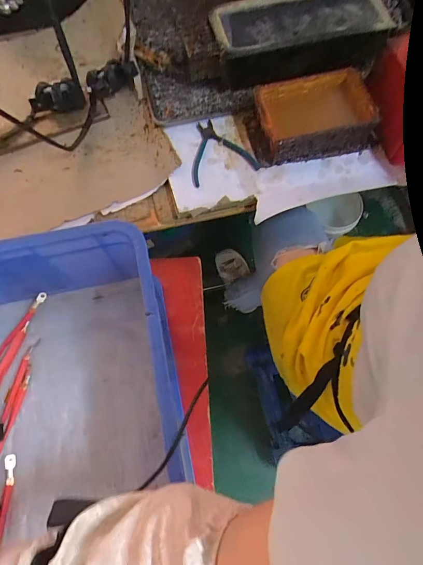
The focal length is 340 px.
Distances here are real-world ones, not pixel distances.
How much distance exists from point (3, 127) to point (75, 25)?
1.040ft

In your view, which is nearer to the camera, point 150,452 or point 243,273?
point 150,452

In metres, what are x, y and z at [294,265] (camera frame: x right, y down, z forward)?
(0.150, -0.031, 0.616)

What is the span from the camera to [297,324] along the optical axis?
54.4 centimetres

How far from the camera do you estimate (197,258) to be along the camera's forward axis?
26.41 inches

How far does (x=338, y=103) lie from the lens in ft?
2.113

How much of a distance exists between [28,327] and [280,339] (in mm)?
449

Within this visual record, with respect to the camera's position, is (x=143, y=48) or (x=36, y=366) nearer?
(x=36, y=366)

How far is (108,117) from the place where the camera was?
74.2 cm

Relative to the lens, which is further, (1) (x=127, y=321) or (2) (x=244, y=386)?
(2) (x=244, y=386)

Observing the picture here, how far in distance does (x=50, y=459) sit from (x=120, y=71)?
2.436 feet

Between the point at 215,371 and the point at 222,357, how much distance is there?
57 mm

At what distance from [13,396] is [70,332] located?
0.135 m

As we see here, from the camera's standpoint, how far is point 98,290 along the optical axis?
0.641m

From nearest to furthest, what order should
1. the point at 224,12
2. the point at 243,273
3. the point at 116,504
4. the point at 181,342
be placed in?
1. the point at 116,504
2. the point at 181,342
3. the point at 224,12
4. the point at 243,273

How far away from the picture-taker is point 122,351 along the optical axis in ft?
1.965

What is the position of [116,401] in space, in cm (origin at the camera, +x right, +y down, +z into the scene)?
(-16.0, 20.0, 57.0)

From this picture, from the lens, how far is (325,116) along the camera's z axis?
0.636m

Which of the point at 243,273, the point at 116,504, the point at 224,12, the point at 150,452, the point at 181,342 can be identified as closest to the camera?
the point at 116,504

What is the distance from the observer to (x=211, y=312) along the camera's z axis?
1.355 metres

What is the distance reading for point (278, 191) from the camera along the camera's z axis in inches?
24.92

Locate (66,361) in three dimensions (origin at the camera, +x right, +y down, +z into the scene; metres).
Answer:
(-0.253, 0.137, 0.593)

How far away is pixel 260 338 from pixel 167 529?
3.431 ft
